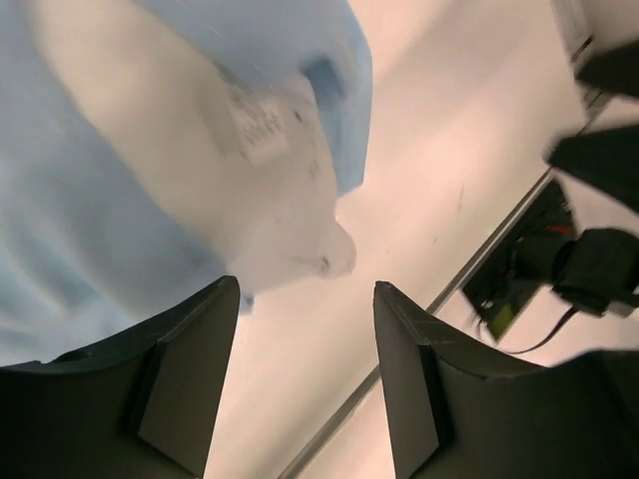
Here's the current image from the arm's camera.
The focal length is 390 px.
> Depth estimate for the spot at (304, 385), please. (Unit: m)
~0.400 metres
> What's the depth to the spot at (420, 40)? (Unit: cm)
~36.8 centimetres
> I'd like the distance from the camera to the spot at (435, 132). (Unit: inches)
~16.0 inches
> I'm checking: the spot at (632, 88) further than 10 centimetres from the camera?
Yes
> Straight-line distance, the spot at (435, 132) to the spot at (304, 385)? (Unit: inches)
~11.7 inches
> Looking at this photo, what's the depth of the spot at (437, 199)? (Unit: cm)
~43.1 centimetres
